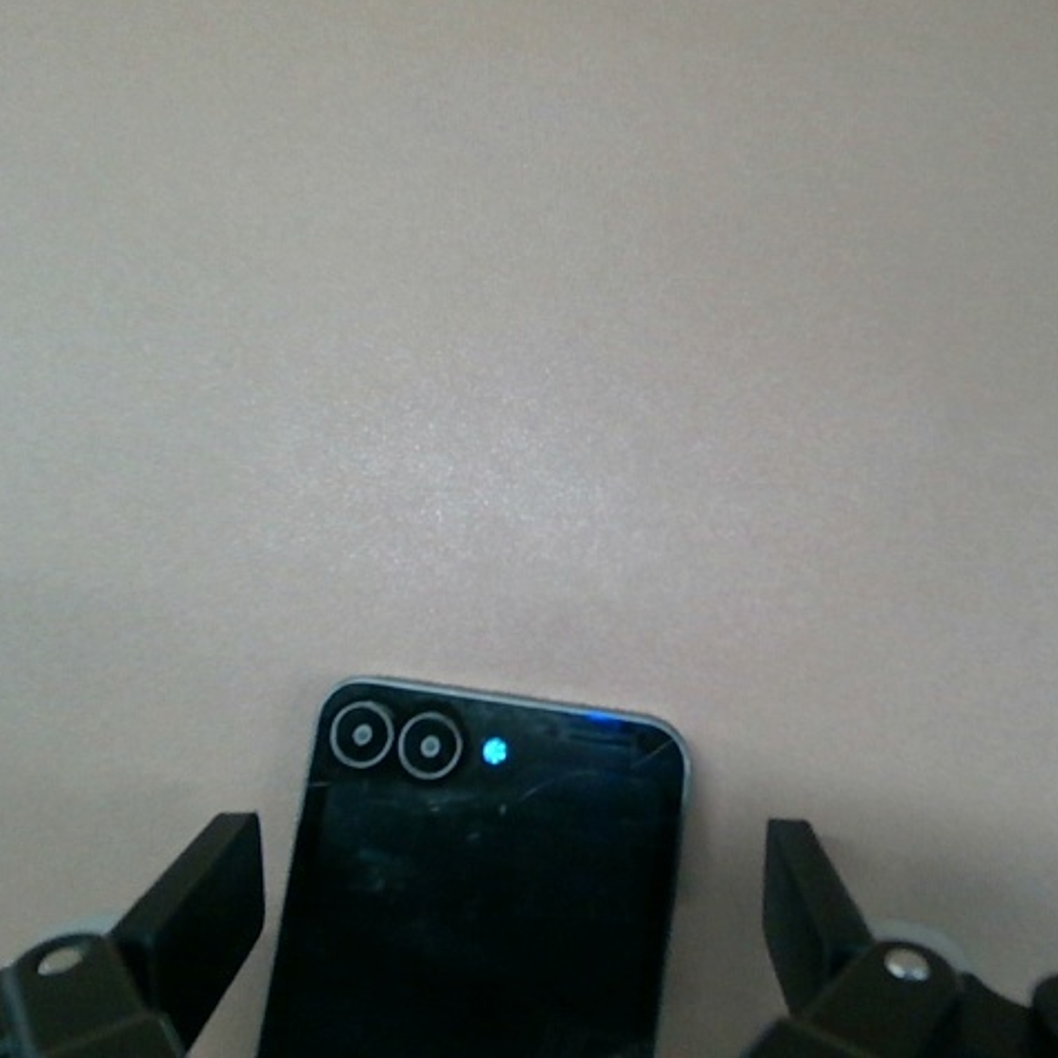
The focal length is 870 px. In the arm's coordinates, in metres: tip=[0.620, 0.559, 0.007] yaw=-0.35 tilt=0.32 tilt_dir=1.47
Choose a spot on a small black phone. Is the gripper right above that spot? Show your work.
Small black phone: at (475, 894)
Where the gripper would land: (522, 839)
Error right in the picture: about -0.009 m
Error up in the picture: about -0.010 m
Picture right, in the arm's axes = (cos(yaw), sin(yaw)) = (cos(-0.35), sin(-0.35)) = (0.939, -0.343)
Picture up, in the arm's axes = (-sin(yaw), cos(yaw)) = (0.343, 0.939)
Move = error right * picture right + error up * picture up = -0.009 * (0.939, -0.343) + (-0.010) * (0.343, 0.939) = (-0.012, -0.006) m
New position = tip + move = (0.620, 0.559) + (-0.012, -0.006) = (0.608, 0.553) m
Length of the move = sqrt((-0.012)^2 + (-0.006)^2) = 0.013 m
Lined up (within 0.02 m)? 0.013 < 0.02, so yes
